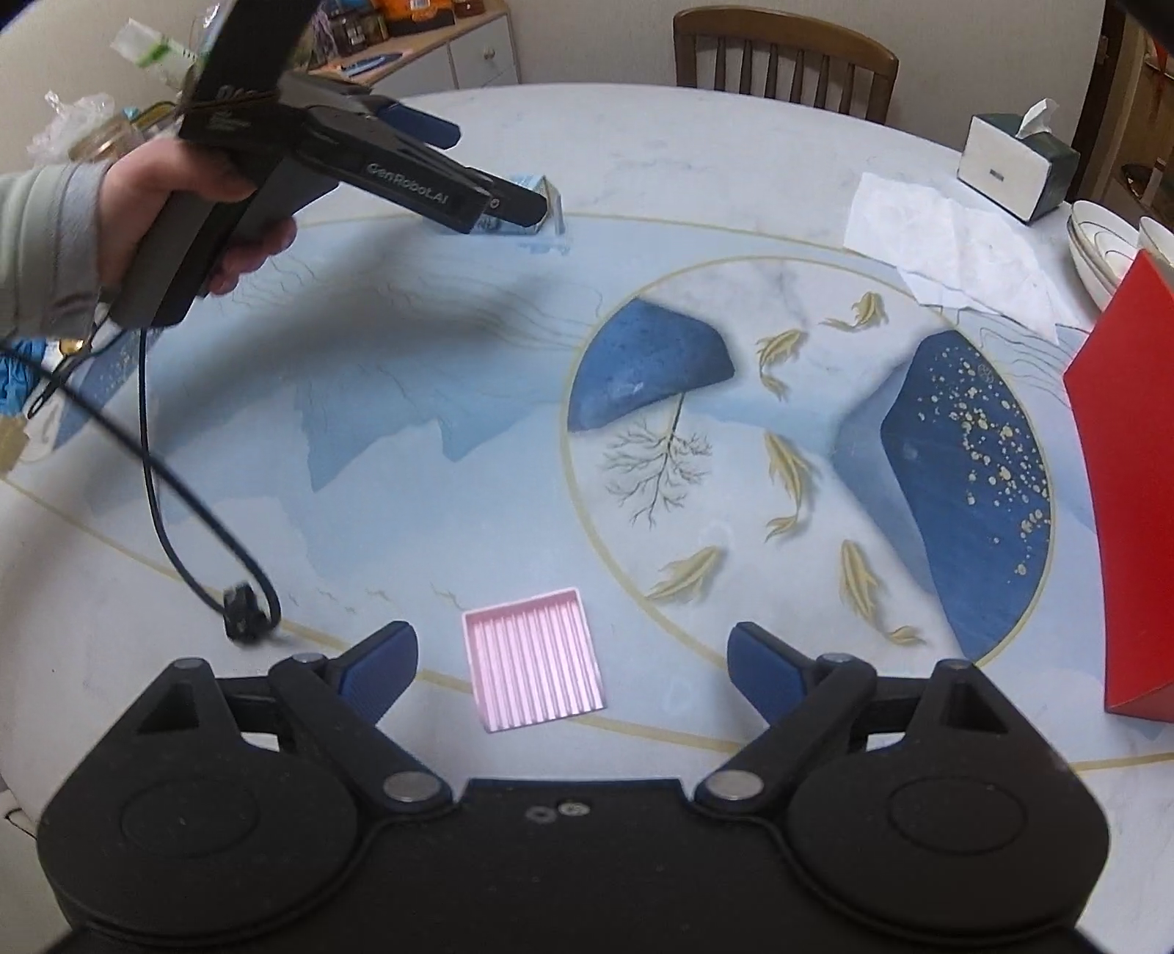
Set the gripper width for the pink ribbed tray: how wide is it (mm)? 44
